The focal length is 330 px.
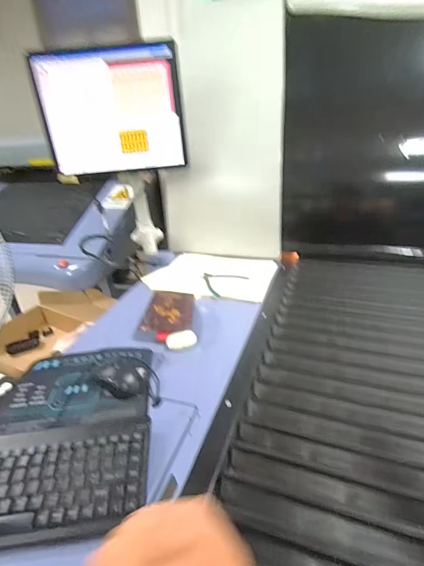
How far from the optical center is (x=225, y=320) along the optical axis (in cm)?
76.8

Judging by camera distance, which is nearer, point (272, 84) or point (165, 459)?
point (165, 459)

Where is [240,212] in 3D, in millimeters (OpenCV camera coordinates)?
(86, -214, 1008)

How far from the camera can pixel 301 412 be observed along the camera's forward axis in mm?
534

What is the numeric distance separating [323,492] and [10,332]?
1181 millimetres

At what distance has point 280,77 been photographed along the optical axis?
36.82 inches

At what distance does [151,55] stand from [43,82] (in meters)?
0.277

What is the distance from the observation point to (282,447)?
482 millimetres

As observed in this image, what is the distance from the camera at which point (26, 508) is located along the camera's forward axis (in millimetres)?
392

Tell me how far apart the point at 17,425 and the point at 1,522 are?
0.559 ft

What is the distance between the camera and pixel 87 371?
0.615 meters

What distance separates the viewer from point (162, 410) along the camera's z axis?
0.542 m

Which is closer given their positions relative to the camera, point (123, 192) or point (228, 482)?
point (228, 482)

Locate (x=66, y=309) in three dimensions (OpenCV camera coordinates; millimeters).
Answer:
(-633, 116, 1449)

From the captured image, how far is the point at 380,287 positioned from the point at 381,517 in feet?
1.821

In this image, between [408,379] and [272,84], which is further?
[272,84]

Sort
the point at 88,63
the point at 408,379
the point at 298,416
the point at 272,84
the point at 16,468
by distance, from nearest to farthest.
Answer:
the point at 16,468, the point at 298,416, the point at 408,379, the point at 88,63, the point at 272,84

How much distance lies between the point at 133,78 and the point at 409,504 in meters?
0.998

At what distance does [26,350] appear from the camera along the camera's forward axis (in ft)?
3.850

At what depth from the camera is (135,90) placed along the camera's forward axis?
0.852m

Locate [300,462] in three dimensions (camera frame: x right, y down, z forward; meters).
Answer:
(0.122, 0.250, 0.463)

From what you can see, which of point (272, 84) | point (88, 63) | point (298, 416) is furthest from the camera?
point (272, 84)

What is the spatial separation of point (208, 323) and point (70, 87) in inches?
26.98
